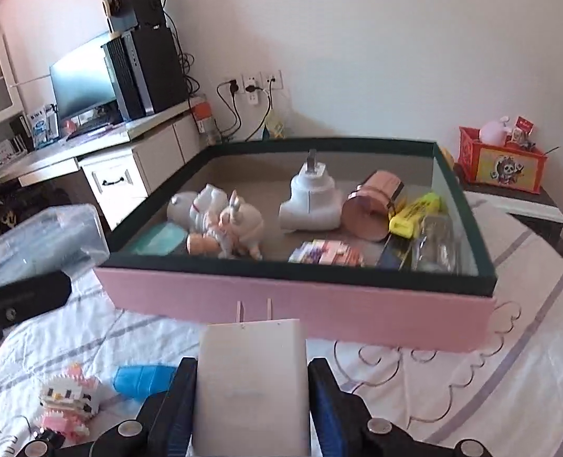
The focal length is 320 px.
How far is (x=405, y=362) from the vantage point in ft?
0.561

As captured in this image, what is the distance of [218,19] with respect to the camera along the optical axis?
1174mm

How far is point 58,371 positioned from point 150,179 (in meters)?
0.989

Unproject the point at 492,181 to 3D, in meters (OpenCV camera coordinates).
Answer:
(0.783, -0.210, 1.012)

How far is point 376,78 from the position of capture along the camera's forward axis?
1161 millimetres

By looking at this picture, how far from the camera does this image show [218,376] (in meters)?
0.095

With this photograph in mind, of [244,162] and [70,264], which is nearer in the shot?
[70,264]

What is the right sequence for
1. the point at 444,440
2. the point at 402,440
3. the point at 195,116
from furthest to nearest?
1. the point at 195,116
2. the point at 444,440
3. the point at 402,440

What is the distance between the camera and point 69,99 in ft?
4.486

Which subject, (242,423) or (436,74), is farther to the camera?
(436,74)

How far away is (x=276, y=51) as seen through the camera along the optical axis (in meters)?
1.207

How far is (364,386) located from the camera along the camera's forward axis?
0.161 meters

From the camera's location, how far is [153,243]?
9.95 inches

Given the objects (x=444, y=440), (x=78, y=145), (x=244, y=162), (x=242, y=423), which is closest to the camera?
(x=242, y=423)

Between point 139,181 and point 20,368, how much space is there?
951 millimetres

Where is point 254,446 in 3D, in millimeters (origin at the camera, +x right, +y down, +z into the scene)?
(-7, 65, 81)

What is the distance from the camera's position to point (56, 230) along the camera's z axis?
0.432 feet

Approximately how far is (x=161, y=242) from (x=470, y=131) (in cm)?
128.0

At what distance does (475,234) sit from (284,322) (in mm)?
150

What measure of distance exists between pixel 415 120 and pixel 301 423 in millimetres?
1343

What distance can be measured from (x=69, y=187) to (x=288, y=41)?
1.702 metres

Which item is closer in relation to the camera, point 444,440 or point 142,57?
point 444,440

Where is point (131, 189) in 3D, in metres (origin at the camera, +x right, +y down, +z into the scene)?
(-0.536, -0.158, 1.089)
